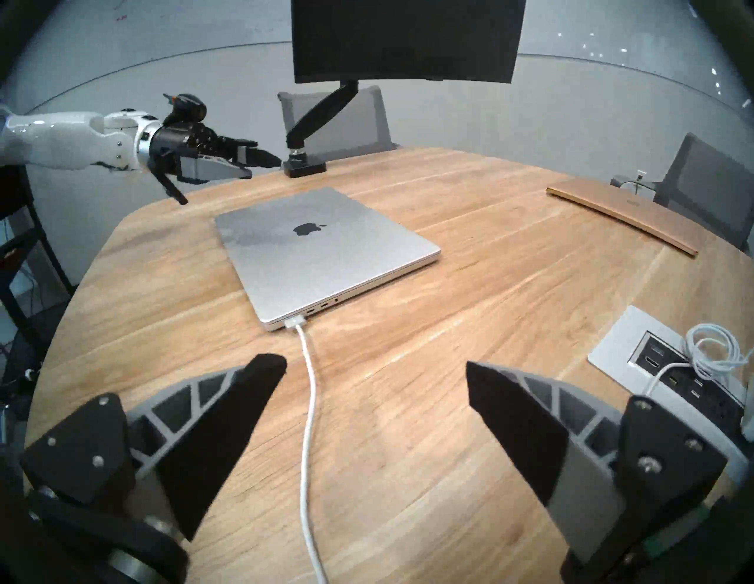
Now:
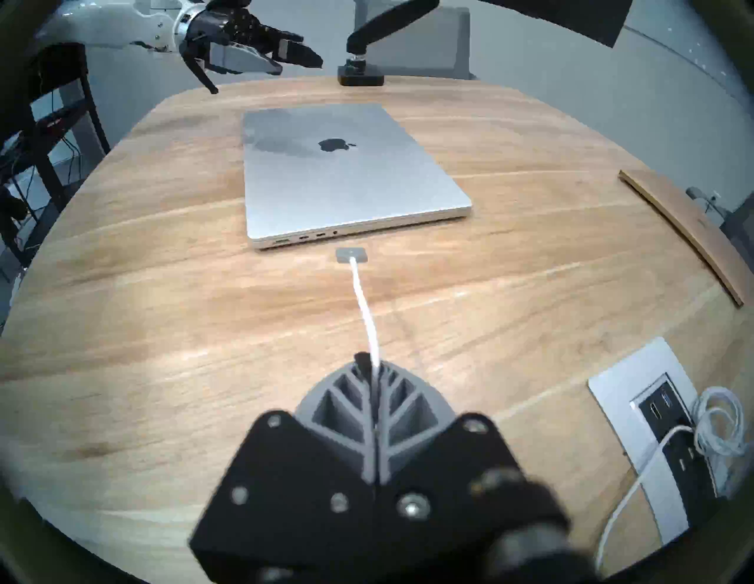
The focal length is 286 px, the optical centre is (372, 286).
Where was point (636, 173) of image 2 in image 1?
[561, 185]
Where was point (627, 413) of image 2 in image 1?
[630, 371]
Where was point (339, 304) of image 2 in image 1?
[361, 359]
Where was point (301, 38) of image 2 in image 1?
[255, 143]
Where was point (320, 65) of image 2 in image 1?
[278, 164]
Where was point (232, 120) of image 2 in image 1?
[203, 225]
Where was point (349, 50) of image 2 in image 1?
[289, 146]
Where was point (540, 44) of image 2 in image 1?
[443, 99]
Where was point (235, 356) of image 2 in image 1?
[283, 431]
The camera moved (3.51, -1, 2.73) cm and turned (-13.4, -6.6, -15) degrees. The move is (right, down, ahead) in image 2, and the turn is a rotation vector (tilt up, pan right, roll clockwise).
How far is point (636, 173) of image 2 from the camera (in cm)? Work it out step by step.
Same point in image 1: (561, 185)
Lens distortion: too large to triangulate
Estimated depth ≈ 42.7 cm
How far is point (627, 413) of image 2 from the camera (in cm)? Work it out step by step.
Same point in image 1: (630, 371)
Lens distortion: too large to triangulate
Estimated depth ≈ 17.2 cm
